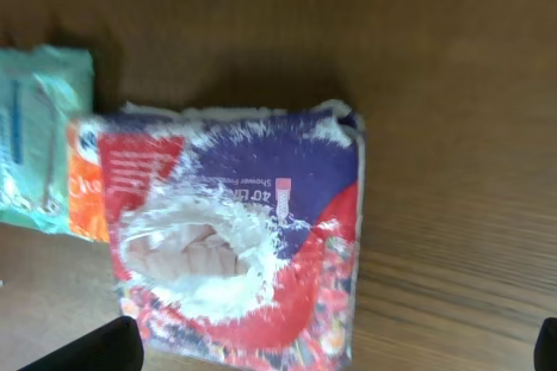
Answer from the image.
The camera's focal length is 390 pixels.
Is the crinkled teal pack at [32, 85] or the packet at [234, 192] nearer my end effector? Answer: packet
